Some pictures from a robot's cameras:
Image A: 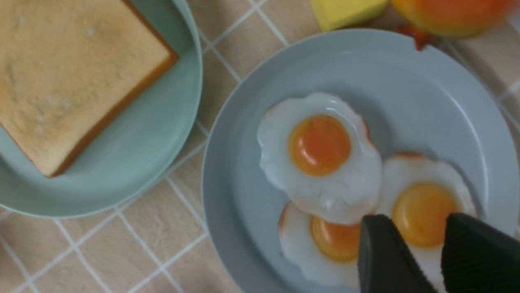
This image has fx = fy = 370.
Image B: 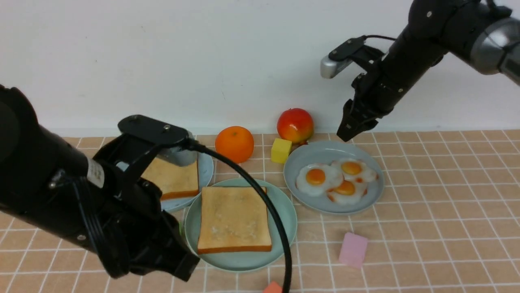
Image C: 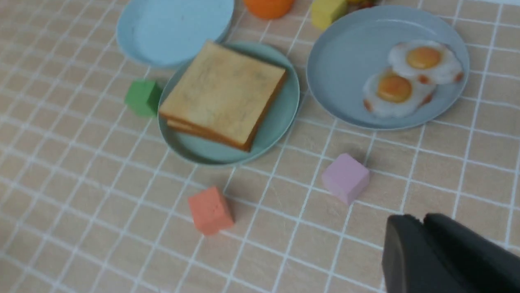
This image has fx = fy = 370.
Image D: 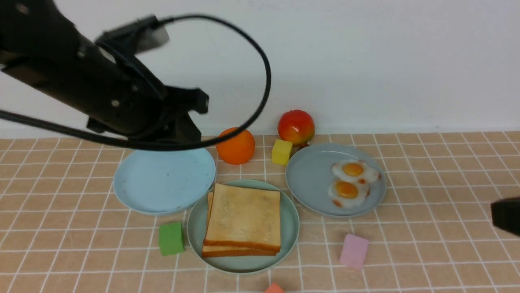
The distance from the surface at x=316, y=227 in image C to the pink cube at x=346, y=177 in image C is 63 millimeters.
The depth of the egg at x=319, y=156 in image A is 228 millimeters.
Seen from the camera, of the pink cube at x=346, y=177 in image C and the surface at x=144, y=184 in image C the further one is the surface at x=144, y=184 in image C.
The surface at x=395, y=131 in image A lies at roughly 240 millimeters from the camera.
